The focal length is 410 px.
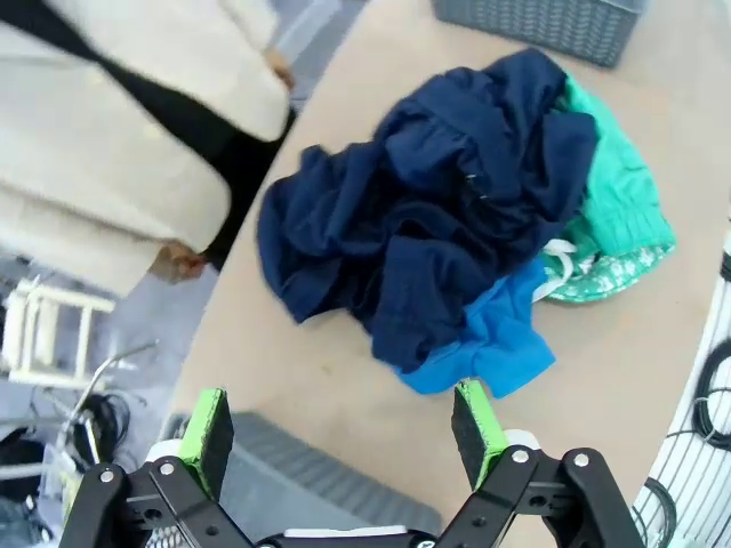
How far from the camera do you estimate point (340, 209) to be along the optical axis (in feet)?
1.183

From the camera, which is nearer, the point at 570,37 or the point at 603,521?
the point at 603,521

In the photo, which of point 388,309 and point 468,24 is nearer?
point 388,309

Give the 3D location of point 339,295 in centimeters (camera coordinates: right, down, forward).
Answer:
(-2.6, 2.0, 41.9)

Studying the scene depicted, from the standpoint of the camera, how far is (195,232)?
636 millimetres

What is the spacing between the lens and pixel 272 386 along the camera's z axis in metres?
0.483

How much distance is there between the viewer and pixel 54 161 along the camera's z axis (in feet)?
1.199

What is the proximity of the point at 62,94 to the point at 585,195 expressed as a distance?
1.771 ft

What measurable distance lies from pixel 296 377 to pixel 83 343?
1664 millimetres

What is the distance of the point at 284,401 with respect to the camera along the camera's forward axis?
0.476 metres

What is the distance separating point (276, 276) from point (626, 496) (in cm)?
46.2

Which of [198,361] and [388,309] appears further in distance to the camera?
[198,361]

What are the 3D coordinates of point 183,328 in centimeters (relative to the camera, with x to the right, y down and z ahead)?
(-73.9, 21.7, 156.8)

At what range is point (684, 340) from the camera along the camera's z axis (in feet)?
1.219

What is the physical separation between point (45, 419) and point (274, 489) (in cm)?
150.2

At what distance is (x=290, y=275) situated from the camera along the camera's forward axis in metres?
0.404

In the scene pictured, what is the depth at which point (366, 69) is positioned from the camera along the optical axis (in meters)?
0.533

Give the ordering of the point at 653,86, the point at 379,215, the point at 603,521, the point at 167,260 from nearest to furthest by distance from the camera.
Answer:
the point at 603,521 → the point at 379,215 → the point at 653,86 → the point at 167,260

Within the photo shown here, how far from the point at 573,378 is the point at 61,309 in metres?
2.324

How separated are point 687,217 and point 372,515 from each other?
48.3cm

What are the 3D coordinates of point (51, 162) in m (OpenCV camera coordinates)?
(-0.358, -0.128, 0.364)

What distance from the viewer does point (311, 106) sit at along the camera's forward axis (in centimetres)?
54.3

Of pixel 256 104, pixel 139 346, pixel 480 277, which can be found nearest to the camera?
pixel 480 277
